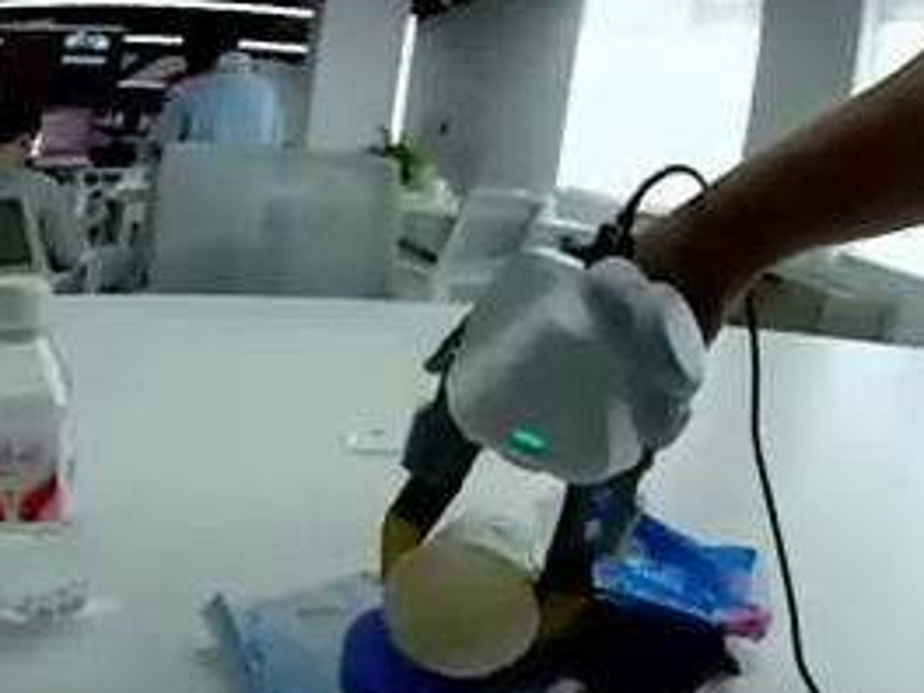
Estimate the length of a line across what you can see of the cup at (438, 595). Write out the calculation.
Physical size ≈ 6.7 cm
Endpoints: (386, 595), (533, 595)
Size in pixels = 533 - 386 = 147 px
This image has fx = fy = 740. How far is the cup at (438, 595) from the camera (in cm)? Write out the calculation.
Distance from the camera = focal length · physical size / size in pixels = 740 · 6.7 / 147 = 33.7 cm
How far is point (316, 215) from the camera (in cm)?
126.5
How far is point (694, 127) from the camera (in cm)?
355.2
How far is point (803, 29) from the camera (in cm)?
272.9
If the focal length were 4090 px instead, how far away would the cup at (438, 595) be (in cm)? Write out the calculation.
Distance from the camera = focal length · physical size / size in pixels = 4090 · 6.7 / 147 = 186.4 cm
